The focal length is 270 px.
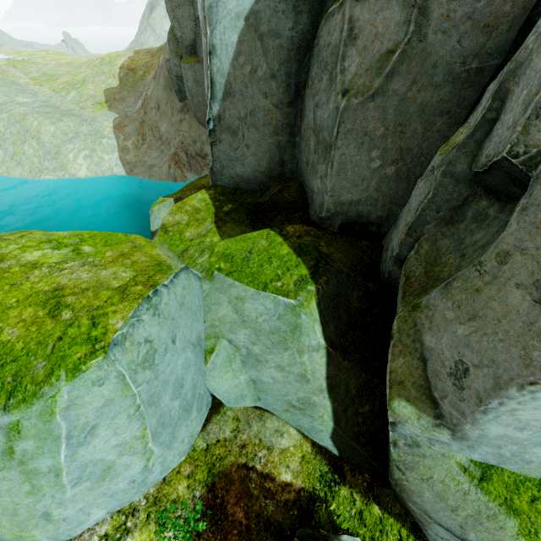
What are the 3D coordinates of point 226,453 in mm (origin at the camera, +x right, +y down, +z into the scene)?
(-550, 2311, 3416)

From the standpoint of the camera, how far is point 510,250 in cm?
204

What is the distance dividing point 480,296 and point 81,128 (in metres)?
33.4

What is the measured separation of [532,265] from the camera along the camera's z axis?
1.87 m

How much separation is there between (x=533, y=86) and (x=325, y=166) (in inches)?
119

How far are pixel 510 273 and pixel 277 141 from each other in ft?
17.4

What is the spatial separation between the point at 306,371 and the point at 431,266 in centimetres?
216

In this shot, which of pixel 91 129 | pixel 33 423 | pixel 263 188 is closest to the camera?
pixel 33 423

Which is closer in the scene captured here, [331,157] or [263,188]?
[331,157]

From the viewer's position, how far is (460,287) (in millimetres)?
2389

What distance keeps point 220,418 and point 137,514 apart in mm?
1302

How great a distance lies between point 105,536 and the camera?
259 centimetres

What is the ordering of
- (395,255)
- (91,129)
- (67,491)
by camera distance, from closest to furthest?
(67,491) < (395,255) < (91,129)

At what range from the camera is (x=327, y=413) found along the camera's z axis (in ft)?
12.3

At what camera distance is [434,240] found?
360 cm

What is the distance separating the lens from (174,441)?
118 inches

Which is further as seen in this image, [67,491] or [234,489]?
[234,489]

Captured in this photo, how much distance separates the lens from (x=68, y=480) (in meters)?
2.26

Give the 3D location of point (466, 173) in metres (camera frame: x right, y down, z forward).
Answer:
(2.26, -1.12, 3.12)

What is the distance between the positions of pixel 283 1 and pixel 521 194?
15.7ft

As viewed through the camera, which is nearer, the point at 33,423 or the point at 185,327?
the point at 33,423

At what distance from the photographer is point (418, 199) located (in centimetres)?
372

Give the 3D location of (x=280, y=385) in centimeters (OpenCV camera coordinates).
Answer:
(14, 165, 388)
